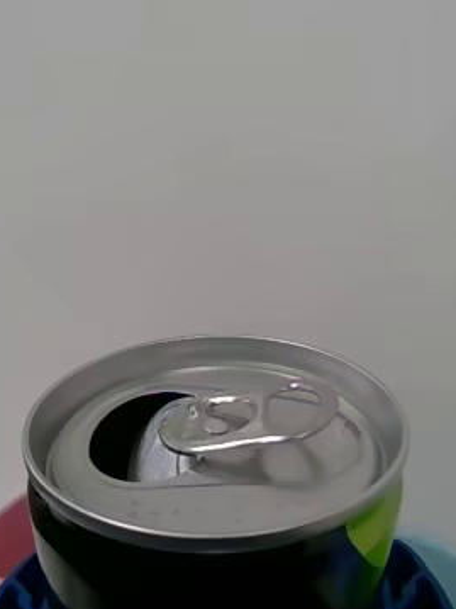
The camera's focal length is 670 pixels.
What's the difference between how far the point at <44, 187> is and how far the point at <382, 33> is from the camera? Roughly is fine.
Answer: 0.22 m
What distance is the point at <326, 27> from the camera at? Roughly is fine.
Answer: 0.35 m
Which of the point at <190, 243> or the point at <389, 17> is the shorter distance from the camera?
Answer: the point at <389, 17>
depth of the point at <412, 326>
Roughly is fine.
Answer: 0.35 m
